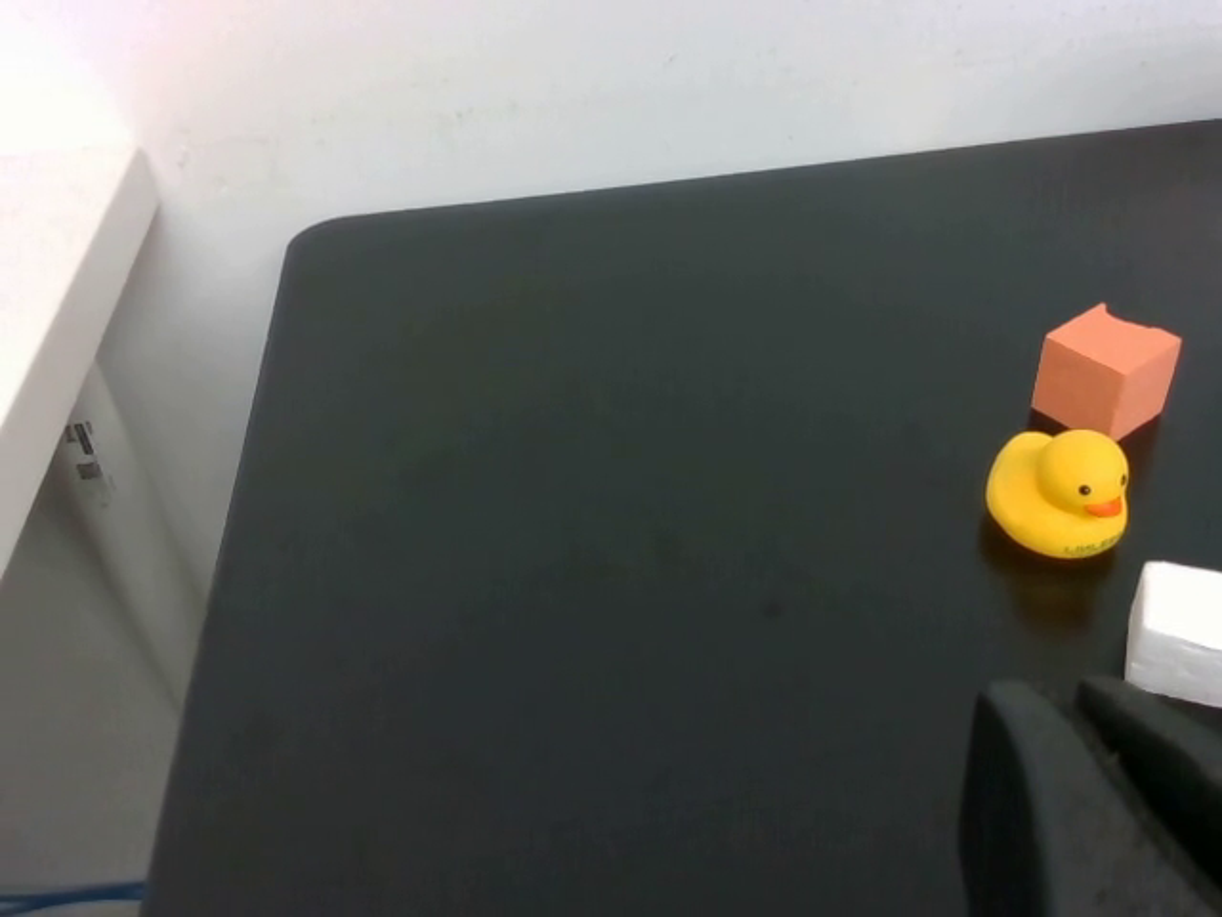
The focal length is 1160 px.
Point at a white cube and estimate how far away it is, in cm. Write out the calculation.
Location: (1175, 633)
Edges: (1173, 564), (1173, 696)
Span in pixels = 696 - 564 = 132 px
Actual span: about 4.5 cm
Distance from the camera = focal length * actual span / span in pixels = 1160 * 4.5 / 132 = 39.5 cm
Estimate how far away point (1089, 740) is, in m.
0.10
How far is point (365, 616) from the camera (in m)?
0.44
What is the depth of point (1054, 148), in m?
0.70
